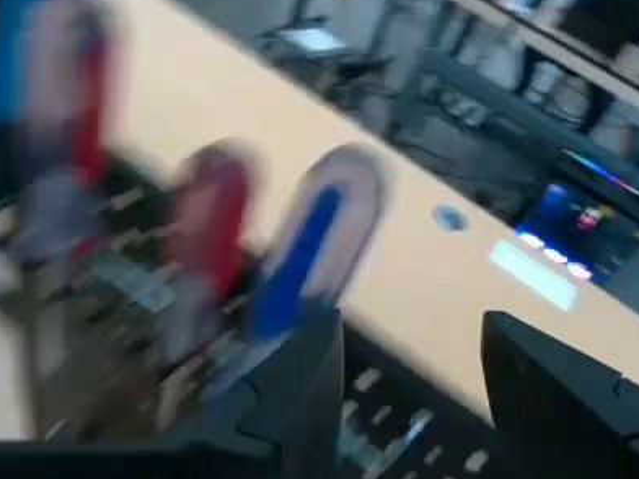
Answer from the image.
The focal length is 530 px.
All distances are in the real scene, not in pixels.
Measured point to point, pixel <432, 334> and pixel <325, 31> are 1.855m apart.
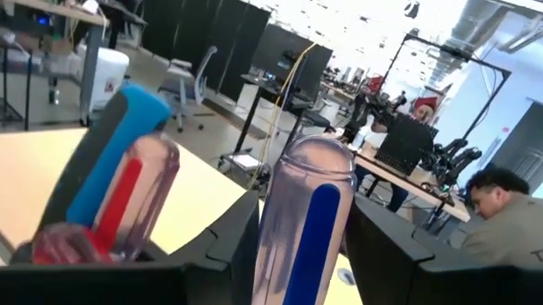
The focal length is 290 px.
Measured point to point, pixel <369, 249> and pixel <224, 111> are 3.514m apart.
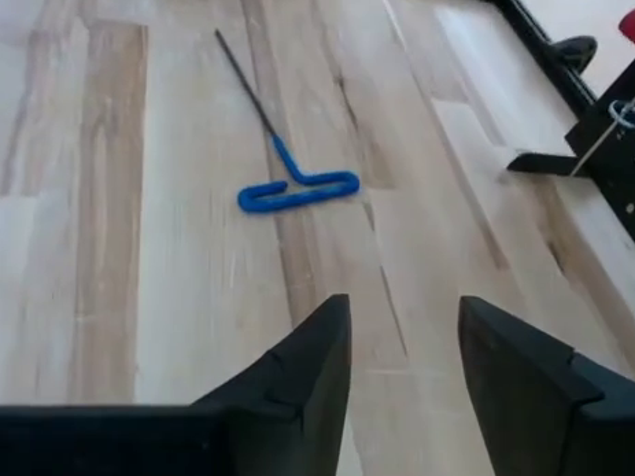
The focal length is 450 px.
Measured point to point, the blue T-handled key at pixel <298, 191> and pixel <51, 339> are 0.146m apart.
